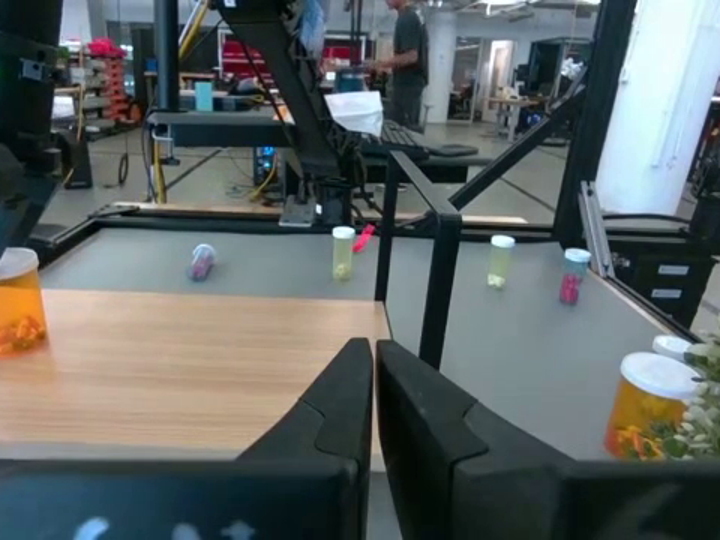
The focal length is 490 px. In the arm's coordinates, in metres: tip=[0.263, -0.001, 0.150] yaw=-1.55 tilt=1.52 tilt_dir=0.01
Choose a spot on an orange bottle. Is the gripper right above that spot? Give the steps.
Orange bottle: pixel (11, 306)
Where the gripper would land: below the image
Gap right in the image ~ -0.232 m
Gap up in the image ~ 0.212 m
Image right, in the arm's axes = (cos(yaw), sin(yaw)) = (cos(-1.55), sin(-1.55)) = (0.021, -1.000)
Image up, in the arm's axes = (-sin(yaw), cos(yaw)) = (1.000, 0.021)
Move = gap right * image right + gap up * image up = -0.232 * (0.021, -1.000) + 0.212 * (1.000, 0.021) = (0.207, 0.236) m
New position = tip + move = (0.263, -0.001) + (0.207, 0.236) = (0.470, 0.235) m
Distance to move = sqrt(0.207**2 + 0.236**2) = 0.314 m
Lined up (within 0.02 m)? 0.314 >= 0.02, so no
